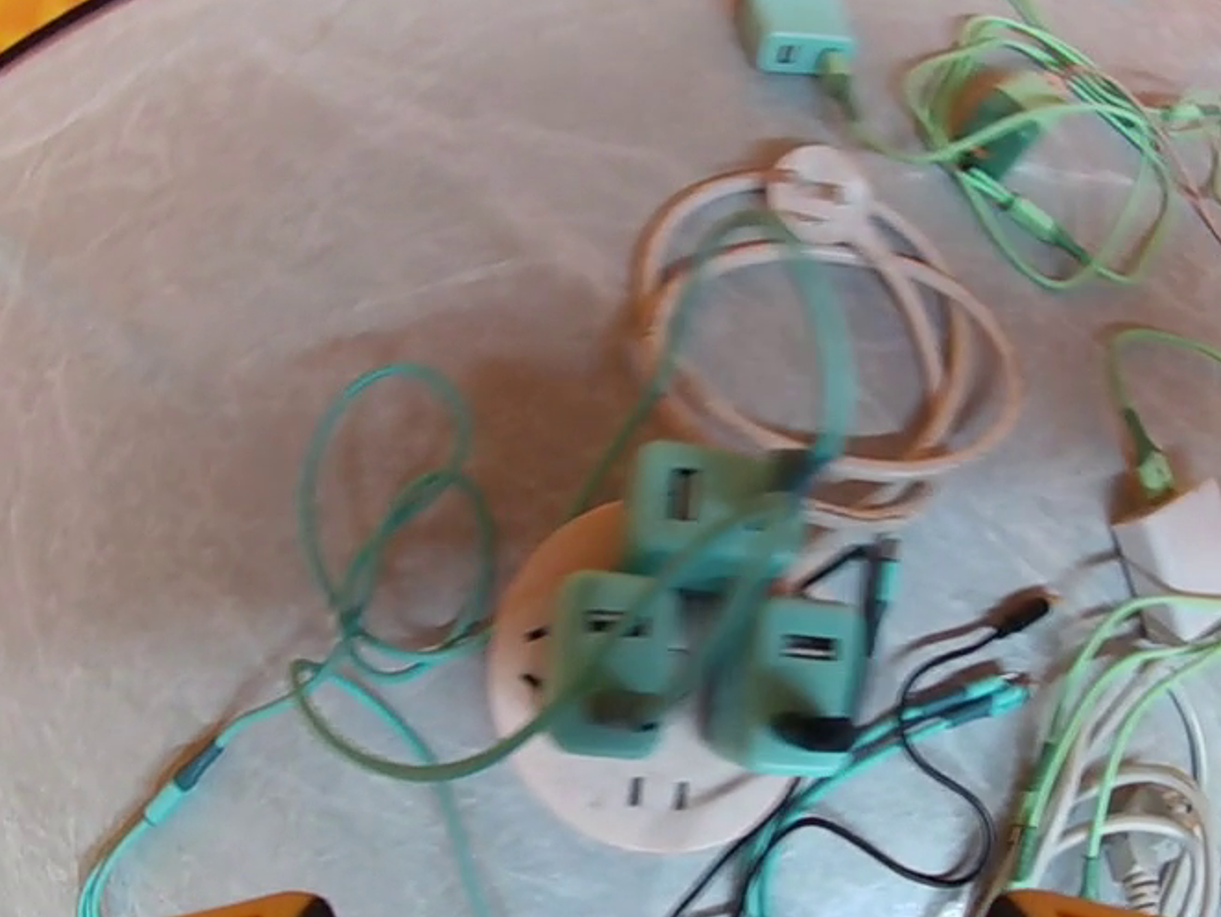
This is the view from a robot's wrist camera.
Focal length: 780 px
Which has the larger distance to the camera, the teal USB charger plug @ x=615, y=711 or the round white socket @ x=675, y=801?
Answer:
round white socket
How long is the teal USB charger plug @ x=615, y=711 (cm)? Leave out the unit.
Answer:
4.0
Can you estimate how wide the teal USB charger plug @ x=615, y=711 actually is (cm)? Leave out the unit.
Answer:
2.7
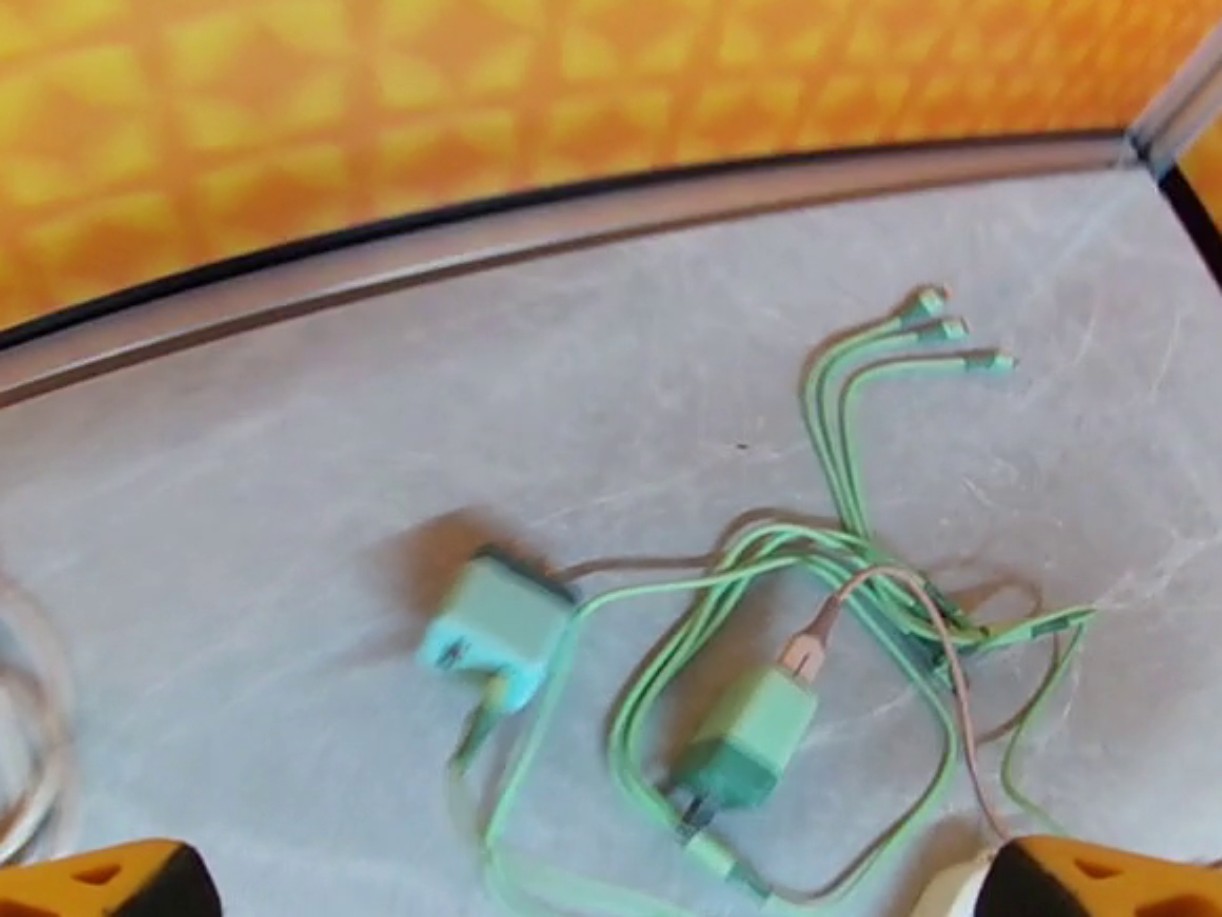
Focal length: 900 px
Can you estimate how wide the plug @ x=500, y=622 actually is (cm)? Leave out the unit.
Answer:
3.9
